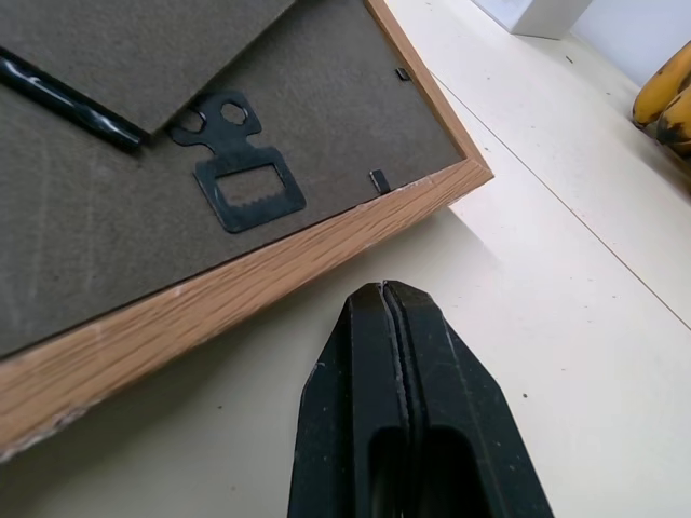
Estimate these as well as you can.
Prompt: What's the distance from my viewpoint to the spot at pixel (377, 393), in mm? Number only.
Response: 62

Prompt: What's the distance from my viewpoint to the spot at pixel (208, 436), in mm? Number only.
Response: 76

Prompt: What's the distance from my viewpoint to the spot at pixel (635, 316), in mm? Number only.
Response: 167

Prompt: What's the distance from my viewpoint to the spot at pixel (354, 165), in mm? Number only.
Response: 115

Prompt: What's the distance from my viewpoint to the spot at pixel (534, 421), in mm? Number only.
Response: 112

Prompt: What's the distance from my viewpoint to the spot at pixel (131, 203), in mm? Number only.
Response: 73

